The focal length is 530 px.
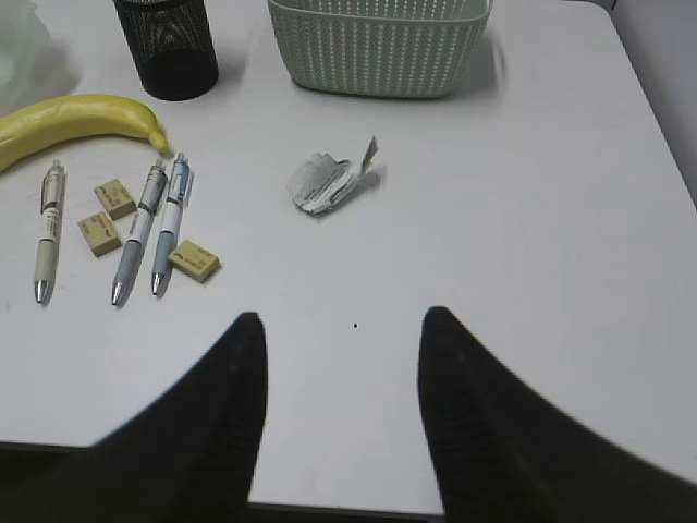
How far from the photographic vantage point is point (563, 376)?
35.0 centimetres

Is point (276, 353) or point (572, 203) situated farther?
point (572, 203)

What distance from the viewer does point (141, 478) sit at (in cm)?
6.2

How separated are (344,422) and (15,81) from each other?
0.429 m

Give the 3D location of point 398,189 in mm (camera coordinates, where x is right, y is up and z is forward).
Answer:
(40, 44, 448)

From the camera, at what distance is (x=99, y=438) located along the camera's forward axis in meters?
0.321

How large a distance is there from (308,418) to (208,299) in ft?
0.371

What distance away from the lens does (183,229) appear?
41.8cm

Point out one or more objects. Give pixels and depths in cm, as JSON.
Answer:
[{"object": "paper", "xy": [328, 183], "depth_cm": 43.9}]

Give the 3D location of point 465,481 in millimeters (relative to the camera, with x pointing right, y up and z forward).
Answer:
(19, -39, 88)

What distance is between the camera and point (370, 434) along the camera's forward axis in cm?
32.5

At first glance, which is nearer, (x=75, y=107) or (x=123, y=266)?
(x=123, y=266)

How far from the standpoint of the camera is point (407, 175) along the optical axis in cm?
45.7

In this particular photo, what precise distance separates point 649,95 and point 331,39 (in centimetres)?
33.1

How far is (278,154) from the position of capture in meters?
0.471

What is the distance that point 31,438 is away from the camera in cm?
32.1

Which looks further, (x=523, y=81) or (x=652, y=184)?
(x=523, y=81)

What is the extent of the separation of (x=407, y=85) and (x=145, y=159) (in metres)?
0.246
